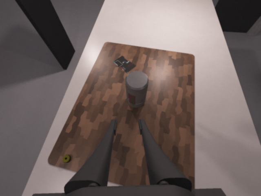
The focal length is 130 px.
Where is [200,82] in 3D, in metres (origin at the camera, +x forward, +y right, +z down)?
(0.498, 0.269, -0.060)

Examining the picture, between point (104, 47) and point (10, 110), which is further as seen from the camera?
point (10, 110)

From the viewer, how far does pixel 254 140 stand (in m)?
0.39

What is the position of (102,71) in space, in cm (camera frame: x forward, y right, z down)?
(53.2, -11.7, -11.0)

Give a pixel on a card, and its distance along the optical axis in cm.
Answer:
(124, 64), 54.6 cm

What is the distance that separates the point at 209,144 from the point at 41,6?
157.8 centimetres

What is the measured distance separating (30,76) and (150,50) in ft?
5.38

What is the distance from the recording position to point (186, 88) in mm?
483

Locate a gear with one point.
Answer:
(67,157)

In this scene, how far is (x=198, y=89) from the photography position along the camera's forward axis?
483 millimetres

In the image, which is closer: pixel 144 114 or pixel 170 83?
pixel 144 114

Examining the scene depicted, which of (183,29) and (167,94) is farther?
(183,29)

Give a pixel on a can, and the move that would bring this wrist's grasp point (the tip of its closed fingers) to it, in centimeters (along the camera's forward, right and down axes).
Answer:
(136, 88), offset (18.5, 1.9, -5.4)

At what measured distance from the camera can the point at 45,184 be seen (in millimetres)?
349

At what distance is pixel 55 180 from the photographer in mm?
352

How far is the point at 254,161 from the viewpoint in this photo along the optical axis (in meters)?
0.36

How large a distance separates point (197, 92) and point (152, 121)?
0.21 metres

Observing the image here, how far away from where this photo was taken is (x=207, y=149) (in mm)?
383

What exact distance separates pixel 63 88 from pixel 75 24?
1221 millimetres

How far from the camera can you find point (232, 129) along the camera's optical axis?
16.11 inches
